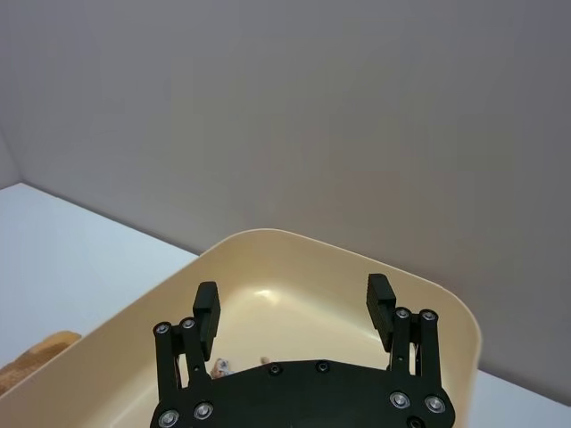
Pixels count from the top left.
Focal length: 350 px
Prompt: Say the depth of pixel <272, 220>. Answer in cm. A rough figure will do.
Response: ~37 cm

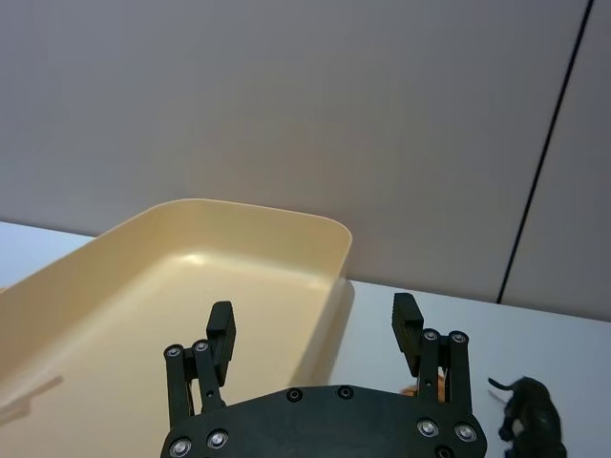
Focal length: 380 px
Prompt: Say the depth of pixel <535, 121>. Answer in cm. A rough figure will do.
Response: ~33 cm

